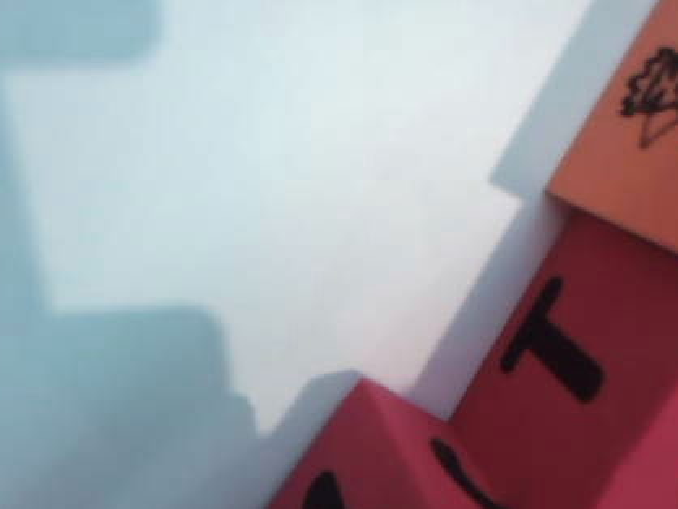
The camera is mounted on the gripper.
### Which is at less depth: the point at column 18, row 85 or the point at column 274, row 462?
The point at column 18, row 85

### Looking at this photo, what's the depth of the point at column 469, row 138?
5 inches

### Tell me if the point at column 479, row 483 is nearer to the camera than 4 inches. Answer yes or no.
No

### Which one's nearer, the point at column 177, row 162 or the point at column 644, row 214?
The point at column 644, row 214

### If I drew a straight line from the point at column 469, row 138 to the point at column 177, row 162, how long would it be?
2 inches

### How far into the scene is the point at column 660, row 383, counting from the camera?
4 inches

